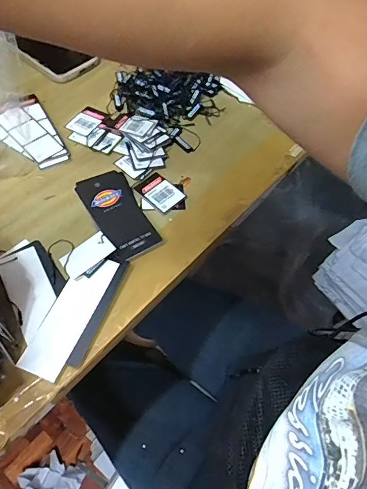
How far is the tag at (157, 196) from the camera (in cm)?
44.1
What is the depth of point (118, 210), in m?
0.41
